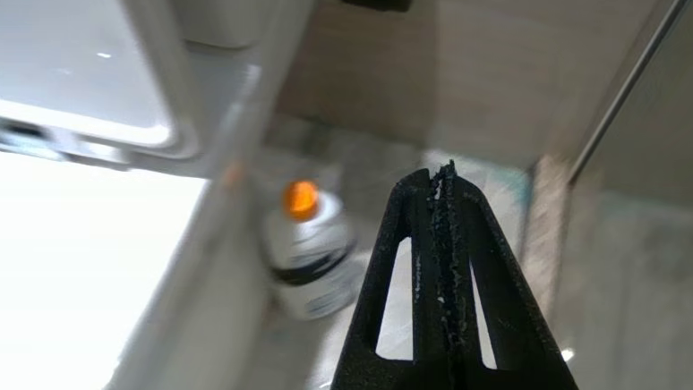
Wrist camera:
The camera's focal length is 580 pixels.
1. Tell me how far into the scene the orange cap seen at (301, 201) sits, measured from the camera. No need to be exact.
approximately 51 cm
2. Which of pixel (141, 61) and pixel (230, 128) is at the greater distance from the camera?
pixel (230, 128)
3. What is the distance between pixel (434, 127) and the orange cap seen at (301, 201), measured point to point? No need to be exact.
approximately 34 cm
